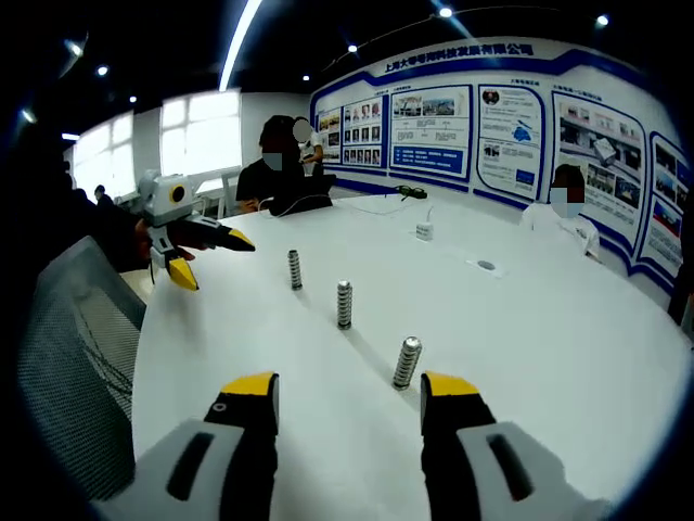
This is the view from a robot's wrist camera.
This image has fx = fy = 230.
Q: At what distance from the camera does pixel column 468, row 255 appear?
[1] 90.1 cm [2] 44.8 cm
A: 2
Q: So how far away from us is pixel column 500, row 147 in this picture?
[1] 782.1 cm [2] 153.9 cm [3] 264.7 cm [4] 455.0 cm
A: 2
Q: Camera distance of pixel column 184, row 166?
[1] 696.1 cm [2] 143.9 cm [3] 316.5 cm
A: 3
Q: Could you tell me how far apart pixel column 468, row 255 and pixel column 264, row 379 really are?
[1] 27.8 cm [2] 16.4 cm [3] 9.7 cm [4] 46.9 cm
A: 4
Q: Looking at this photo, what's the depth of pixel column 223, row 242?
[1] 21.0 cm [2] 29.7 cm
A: 2
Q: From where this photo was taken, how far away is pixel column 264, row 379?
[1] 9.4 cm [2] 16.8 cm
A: 1
